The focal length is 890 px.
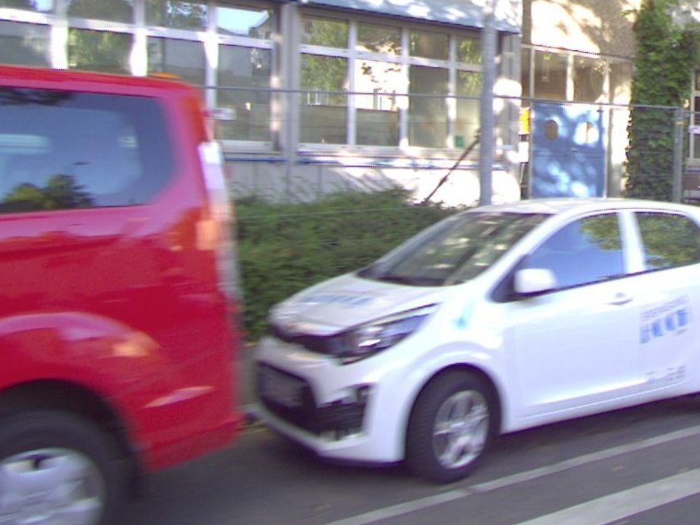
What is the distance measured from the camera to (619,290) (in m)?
5.32

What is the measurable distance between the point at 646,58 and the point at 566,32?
167 inches

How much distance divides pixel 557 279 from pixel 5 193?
2.96 meters

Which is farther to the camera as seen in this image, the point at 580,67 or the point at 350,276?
the point at 580,67

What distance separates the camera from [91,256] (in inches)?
152

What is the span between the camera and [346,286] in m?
5.29

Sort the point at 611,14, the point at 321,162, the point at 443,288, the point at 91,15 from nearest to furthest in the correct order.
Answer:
the point at 443,288, the point at 91,15, the point at 321,162, the point at 611,14

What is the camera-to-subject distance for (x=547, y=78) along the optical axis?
2090 centimetres

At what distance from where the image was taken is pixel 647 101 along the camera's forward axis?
1272 centimetres

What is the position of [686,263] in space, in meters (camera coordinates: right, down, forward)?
(2.23, 0.02, 5.66)

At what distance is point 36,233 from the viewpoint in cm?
379

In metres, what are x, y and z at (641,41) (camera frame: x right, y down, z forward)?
(4.48, -3.27, 13.04)

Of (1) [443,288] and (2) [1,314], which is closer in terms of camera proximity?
(2) [1,314]

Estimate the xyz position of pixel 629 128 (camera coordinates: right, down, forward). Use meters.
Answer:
(4.33, -1.98, 13.24)

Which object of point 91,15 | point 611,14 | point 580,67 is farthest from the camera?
point 580,67

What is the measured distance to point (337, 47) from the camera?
1418cm

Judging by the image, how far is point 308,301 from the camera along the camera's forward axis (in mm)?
5312

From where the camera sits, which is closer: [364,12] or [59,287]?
[59,287]

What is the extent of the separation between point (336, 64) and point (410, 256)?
8969 mm

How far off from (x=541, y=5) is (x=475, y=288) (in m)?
13.1

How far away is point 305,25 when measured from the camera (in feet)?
45.6

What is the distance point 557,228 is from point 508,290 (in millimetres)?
549

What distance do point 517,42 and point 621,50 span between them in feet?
11.3
